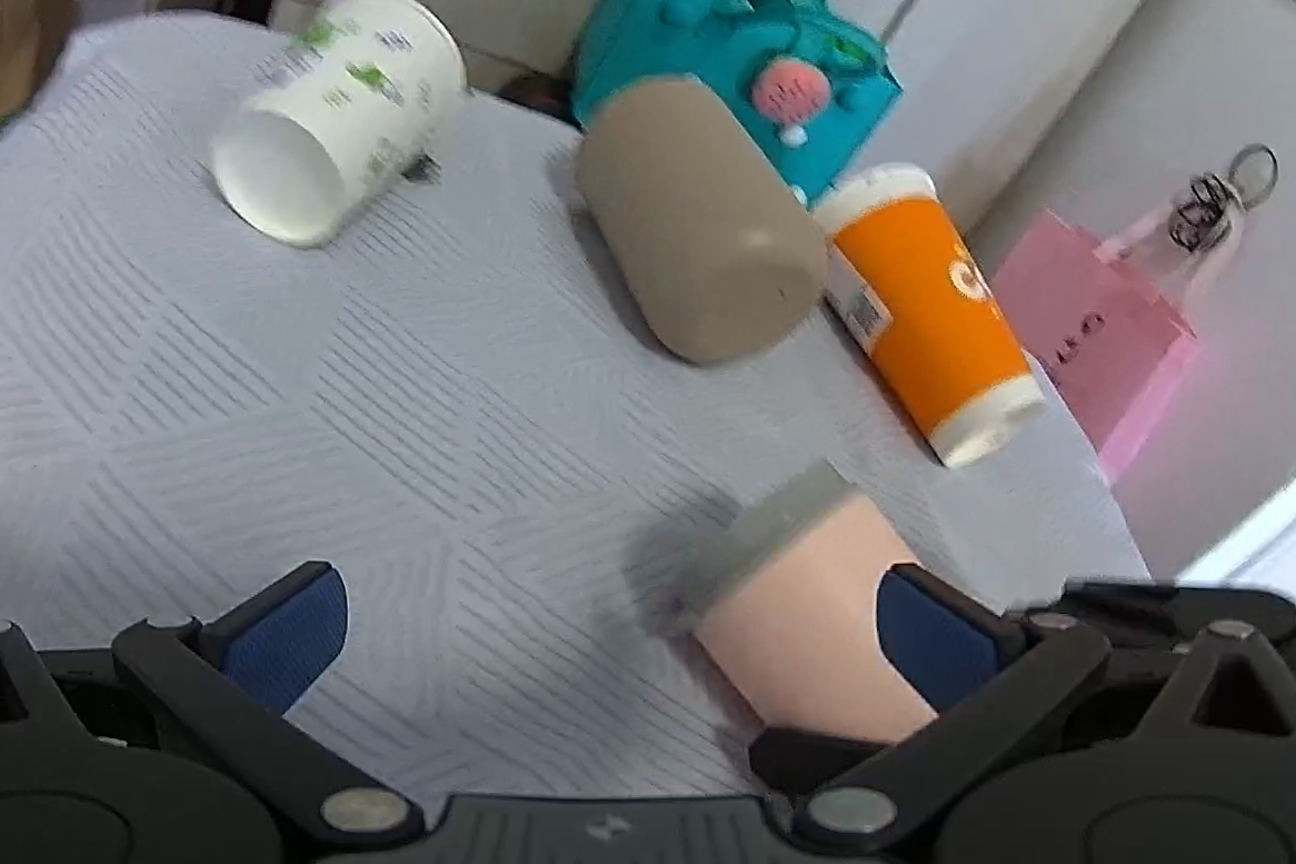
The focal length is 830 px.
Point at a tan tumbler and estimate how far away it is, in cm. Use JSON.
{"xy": [718, 254], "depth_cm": 28.0}
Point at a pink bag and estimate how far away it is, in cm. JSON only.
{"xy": [1114, 345], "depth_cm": 83.4}
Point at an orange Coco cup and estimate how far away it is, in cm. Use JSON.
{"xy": [904, 279], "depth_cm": 36.4}
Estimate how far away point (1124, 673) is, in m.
0.082
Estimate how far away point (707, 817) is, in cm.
5.9
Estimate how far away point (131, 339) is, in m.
0.204
